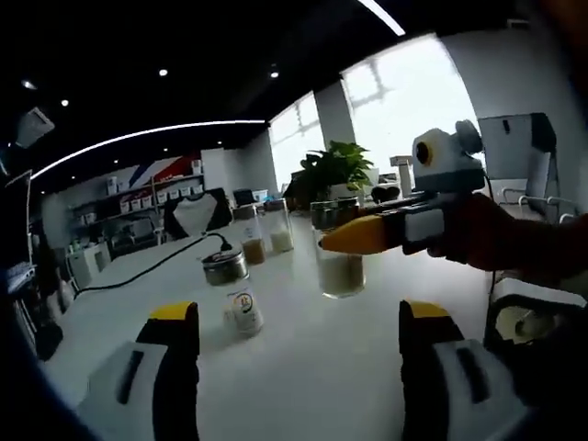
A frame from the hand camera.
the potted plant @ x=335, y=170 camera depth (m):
0.93
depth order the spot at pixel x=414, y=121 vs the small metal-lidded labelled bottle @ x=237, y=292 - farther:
spot at pixel x=414, y=121
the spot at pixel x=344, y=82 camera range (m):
2.35
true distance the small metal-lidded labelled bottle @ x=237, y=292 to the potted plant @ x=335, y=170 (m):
0.86
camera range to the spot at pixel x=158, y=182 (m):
3.77
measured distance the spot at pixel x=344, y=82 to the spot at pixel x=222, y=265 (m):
3.16
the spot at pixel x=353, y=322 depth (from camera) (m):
0.17
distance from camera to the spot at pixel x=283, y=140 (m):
3.89
